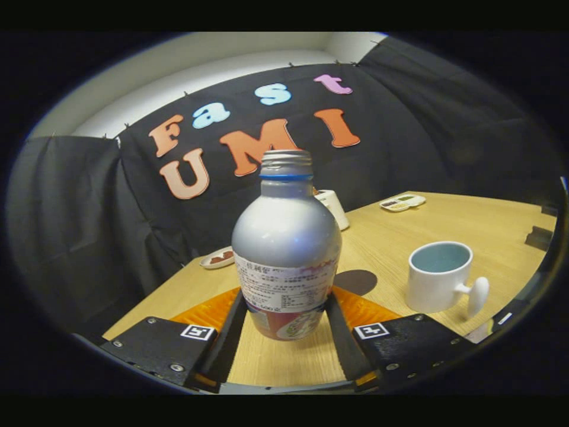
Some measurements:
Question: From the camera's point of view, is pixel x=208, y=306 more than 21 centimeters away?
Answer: no

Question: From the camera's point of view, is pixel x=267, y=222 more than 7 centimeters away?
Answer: yes

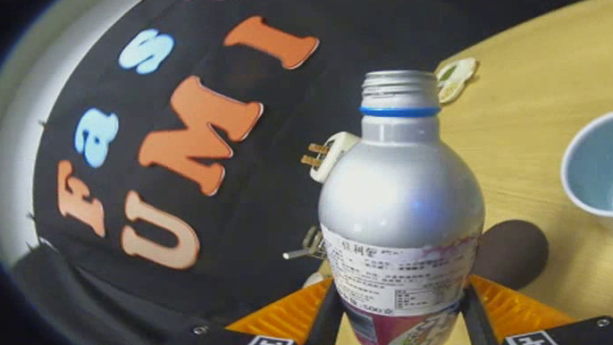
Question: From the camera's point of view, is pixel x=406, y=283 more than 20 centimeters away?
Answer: no

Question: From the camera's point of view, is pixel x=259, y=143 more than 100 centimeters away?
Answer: no

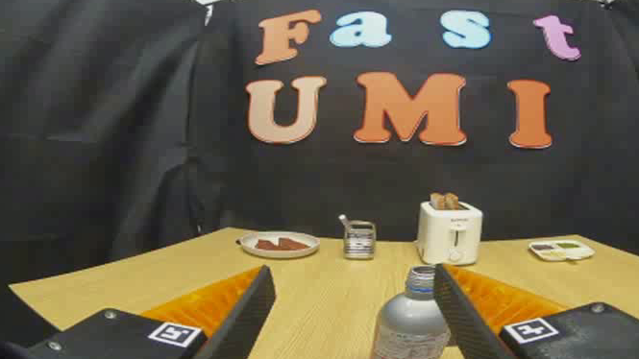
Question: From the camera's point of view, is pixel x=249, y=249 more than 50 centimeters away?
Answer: yes

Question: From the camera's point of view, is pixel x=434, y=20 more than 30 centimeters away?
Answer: yes

